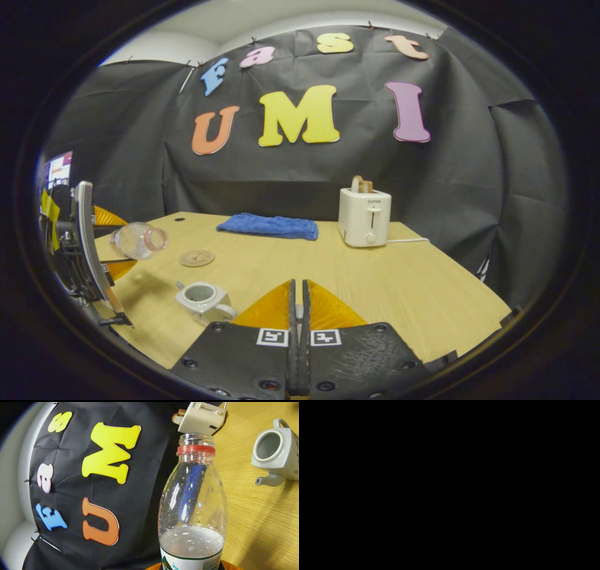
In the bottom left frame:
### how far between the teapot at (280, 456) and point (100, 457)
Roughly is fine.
I'd say 0.79 meters.

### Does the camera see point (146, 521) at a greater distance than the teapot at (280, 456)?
yes

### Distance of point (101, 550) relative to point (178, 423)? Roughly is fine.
Roughly 0.97 meters in a straight line.

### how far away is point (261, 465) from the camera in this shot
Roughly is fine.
Somewhere near 0.10 meters.

